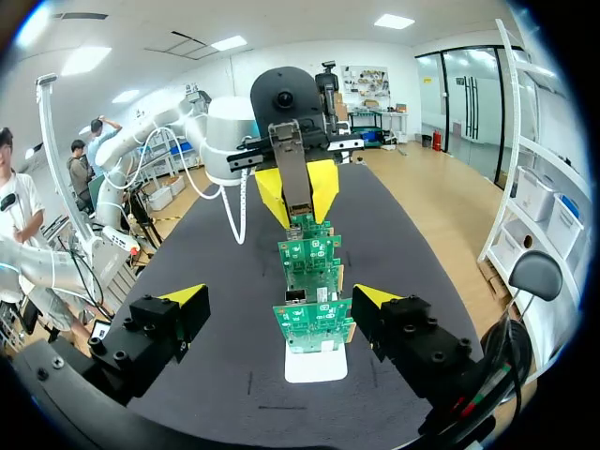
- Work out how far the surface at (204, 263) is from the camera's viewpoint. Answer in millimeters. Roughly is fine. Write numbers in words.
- four hundred ten millimetres
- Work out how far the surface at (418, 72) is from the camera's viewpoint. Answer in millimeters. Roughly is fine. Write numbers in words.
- two thousand seven hundred seventy-nine millimetres
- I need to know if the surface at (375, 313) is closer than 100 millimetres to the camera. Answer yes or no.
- yes
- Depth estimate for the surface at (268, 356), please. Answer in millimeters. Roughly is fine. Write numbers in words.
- two hundred twenty-two millimetres
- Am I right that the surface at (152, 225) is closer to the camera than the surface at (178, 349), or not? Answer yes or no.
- no
